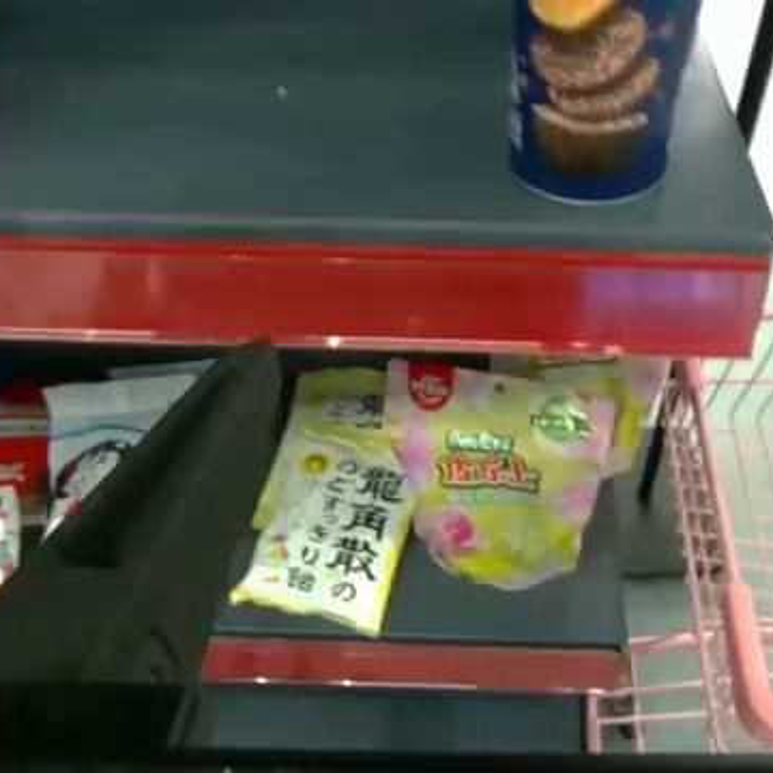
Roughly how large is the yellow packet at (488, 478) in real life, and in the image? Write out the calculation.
Physical size ≈ 14.9 cm
Edge pixels: (400, 461), (594, 500)
Apparent size = √((594 − 400)² + (500 − 461)²) = 198 px
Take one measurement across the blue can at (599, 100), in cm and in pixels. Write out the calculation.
Physical size ≈ 5.6 cm
Edge pixels: (514, 100), (675, 100)
Apparent size = 675 − 514 = 161 px
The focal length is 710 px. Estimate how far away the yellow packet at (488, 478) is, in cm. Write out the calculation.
Distance = focal length × physical size ÷ apparent size = 710 × 14.9 ÷ 198 = 53.4 cm
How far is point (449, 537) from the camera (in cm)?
57.3
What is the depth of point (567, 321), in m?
0.265
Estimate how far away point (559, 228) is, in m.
0.257
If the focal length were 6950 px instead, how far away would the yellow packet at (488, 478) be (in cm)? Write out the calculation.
Distance = focal length × physical size ÷ apparent size = 6950 × 14.9 ÷ 198 = 523.0 cm
